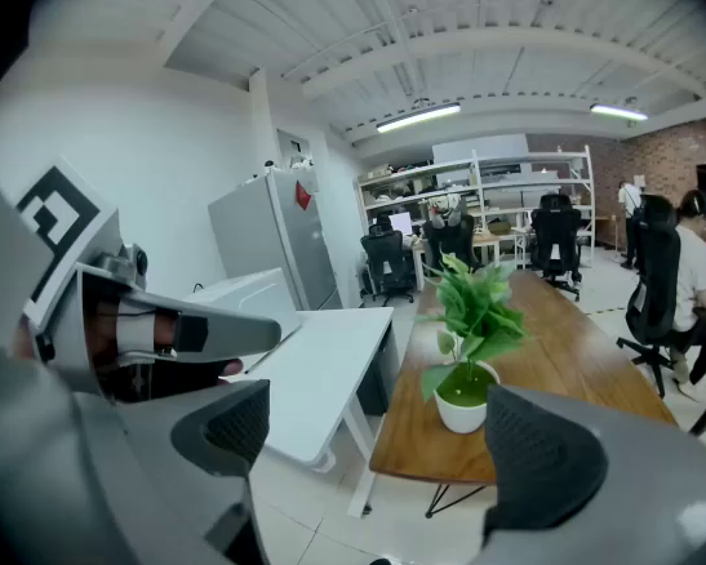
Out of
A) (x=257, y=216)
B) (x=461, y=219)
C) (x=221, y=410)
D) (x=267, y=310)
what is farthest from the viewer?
(x=461, y=219)

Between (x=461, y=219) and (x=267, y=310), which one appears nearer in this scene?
(x=267, y=310)

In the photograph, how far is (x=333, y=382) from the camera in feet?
1.436

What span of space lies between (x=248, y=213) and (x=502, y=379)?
49.45 inches

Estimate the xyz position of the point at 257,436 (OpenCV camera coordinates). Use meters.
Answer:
(-0.042, 0.064, 0.066)

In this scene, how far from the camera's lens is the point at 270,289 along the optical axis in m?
0.661

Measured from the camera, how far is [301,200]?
1133 mm

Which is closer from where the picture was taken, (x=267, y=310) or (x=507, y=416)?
(x=507, y=416)

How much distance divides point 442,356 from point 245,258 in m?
1.113

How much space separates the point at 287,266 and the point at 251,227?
300mm

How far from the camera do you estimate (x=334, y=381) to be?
1.447ft

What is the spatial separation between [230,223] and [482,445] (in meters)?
1.368

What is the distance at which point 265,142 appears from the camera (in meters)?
1.401

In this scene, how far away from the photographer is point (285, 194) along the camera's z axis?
3.284 ft

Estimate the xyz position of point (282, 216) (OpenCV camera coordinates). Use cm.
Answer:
(-36.7, -34.0, 96.0)

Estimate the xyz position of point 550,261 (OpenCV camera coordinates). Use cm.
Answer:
(202.3, -24.0, 142.6)

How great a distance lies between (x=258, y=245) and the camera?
1031 millimetres

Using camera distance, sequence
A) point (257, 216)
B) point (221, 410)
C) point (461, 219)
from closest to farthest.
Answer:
point (221, 410), point (257, 216), point (461, 219)

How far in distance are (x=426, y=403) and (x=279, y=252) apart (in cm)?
95.6

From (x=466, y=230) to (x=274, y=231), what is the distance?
66.73 inches

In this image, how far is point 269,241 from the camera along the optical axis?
1010 millimetres

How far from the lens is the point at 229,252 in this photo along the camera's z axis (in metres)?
1.098
